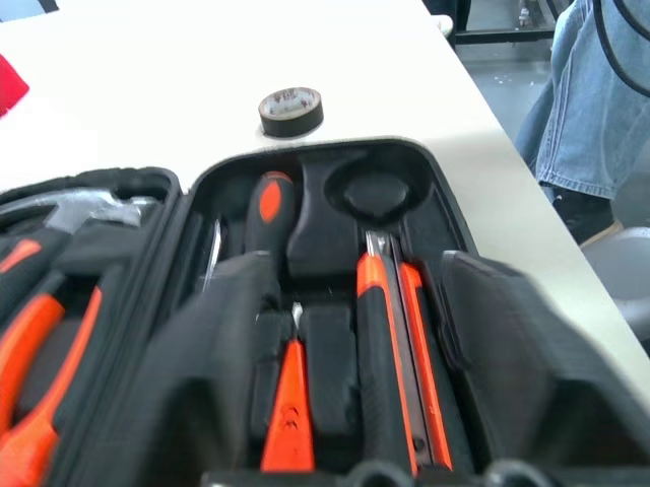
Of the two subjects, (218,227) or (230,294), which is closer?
(230,294)

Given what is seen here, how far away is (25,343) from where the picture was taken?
6.70 inches

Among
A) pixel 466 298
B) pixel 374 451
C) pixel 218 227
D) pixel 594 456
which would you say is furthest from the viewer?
pixel 218 227

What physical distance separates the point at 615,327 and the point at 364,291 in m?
0.10

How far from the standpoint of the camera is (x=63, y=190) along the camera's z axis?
25.0 centimetres

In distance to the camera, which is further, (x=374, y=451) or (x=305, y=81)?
(x=305, y=81)

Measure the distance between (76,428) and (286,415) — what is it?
73 millimetres

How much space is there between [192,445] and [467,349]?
0.06 m

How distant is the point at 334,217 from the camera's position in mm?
204

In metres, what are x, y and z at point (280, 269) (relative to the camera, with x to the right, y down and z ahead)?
(-0.021, 0.011, 0.188)

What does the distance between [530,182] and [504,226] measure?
0.140ft

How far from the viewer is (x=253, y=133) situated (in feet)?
0.96

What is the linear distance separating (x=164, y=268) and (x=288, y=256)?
5.8 centimetres

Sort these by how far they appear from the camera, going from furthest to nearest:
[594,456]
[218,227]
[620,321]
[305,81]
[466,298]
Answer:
[305,81]
[218,227]
[620,321]
[466,298]
[594,456]

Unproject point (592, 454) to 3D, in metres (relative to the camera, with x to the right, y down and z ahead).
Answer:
(0.045, 0.036, 0.067)

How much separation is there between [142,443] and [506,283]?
2.74 inches

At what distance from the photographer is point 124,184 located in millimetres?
246

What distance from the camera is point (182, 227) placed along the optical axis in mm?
202

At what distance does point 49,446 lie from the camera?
5.34 inches

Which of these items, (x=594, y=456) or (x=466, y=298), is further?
(x=466, y=298)

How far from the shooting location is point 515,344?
0.07m

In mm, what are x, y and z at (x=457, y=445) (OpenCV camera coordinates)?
(42, 65, 128)

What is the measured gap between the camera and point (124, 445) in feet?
0.20
